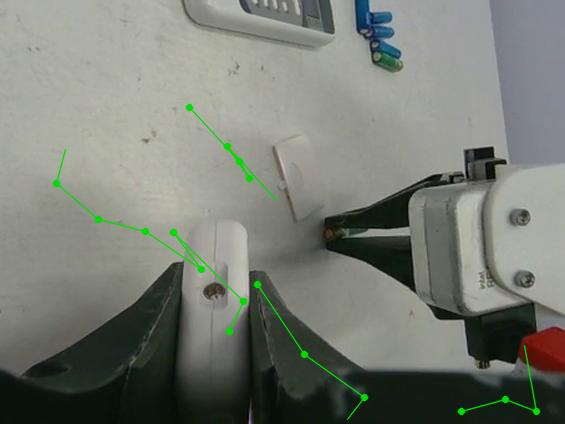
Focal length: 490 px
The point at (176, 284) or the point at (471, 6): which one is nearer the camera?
the point at (176, 284)
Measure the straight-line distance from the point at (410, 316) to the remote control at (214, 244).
33.9 centimetres
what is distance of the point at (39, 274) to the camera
16.8 centimetres
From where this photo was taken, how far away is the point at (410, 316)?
42.2 centimetres
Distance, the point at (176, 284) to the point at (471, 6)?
72.6 centimetres
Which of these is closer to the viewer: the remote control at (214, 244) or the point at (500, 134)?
the remote control at (214, 244)
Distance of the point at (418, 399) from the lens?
3.3 centimetres
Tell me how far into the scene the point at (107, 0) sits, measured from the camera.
20.8 centimetres
